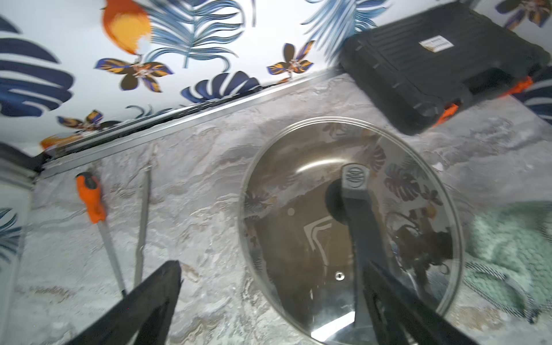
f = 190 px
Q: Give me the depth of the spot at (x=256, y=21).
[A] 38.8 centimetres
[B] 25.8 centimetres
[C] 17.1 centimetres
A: [A] 38.8 centimetres
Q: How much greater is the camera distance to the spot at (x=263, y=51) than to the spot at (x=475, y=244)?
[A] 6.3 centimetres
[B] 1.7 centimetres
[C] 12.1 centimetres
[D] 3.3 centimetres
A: [C] 12.1 centimetres
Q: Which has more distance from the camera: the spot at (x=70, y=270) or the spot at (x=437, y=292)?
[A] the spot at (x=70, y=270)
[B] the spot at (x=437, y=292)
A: [A] the spot at (x=70, y=270)
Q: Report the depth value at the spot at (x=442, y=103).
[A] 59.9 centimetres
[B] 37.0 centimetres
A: [B] 37.0 centimetres
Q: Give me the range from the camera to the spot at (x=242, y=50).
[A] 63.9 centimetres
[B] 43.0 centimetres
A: [B] 43.0 centimetres
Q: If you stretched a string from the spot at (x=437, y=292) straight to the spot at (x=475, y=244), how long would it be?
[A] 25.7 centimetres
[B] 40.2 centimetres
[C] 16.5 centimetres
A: [C] 16.5 centimetres
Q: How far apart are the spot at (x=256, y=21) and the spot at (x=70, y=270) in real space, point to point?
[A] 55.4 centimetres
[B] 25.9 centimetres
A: [A] 55.4 centimetres
